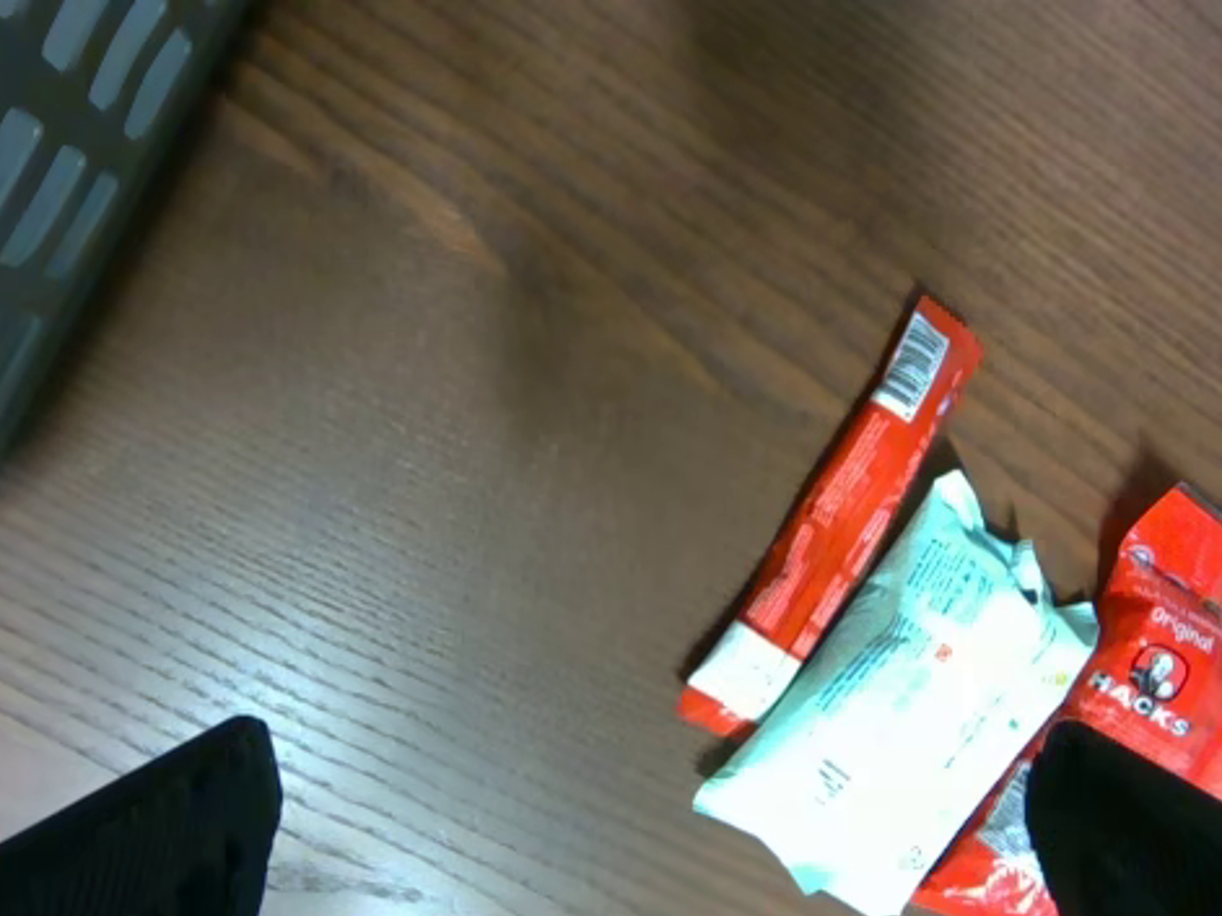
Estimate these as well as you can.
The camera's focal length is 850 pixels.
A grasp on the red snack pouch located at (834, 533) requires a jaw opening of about three centimetres.
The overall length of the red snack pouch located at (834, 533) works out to fifteen centimetres.
